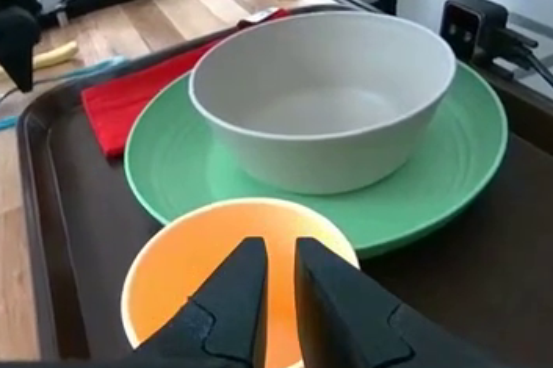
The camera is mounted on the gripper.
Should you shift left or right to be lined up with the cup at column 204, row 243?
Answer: left
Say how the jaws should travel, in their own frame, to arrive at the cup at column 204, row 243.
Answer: 2.6 cm left / 4.6 cm down / 9.9 cm forward
